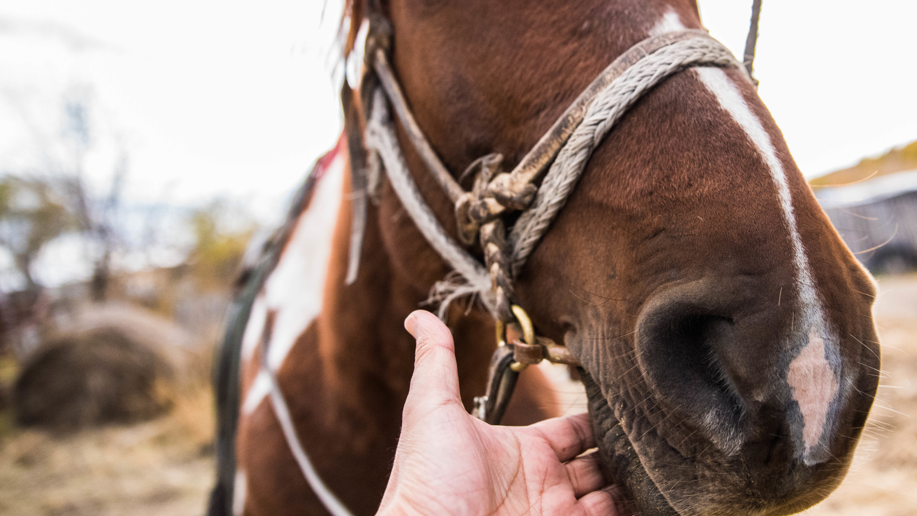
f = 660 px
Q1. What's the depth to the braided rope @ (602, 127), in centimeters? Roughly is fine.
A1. 41

